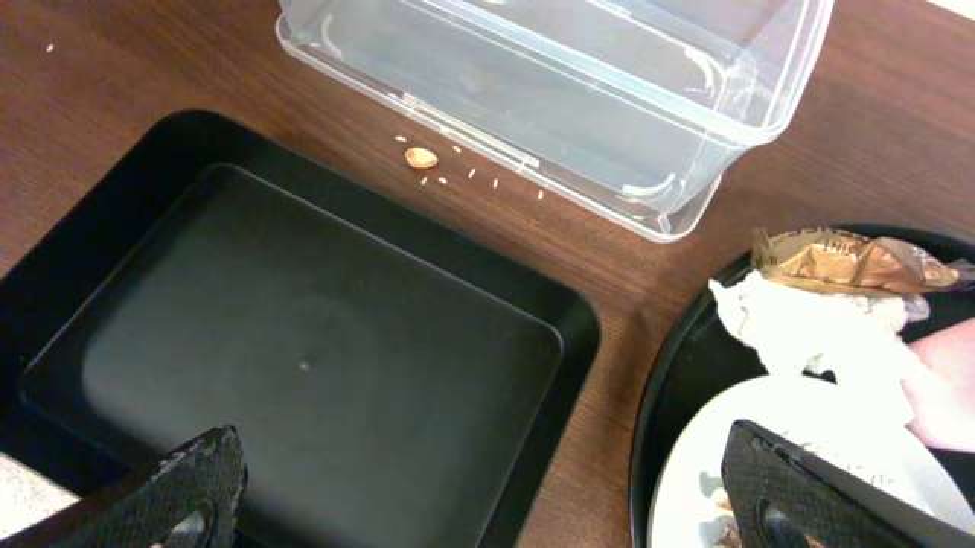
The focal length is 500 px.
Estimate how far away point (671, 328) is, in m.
0.28
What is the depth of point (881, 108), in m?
0.39
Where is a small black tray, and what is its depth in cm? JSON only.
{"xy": [241, 296], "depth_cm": 28.1}
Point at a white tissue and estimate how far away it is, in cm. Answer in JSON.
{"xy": [817, 334], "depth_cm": 27.3}
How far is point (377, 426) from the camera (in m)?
0.26
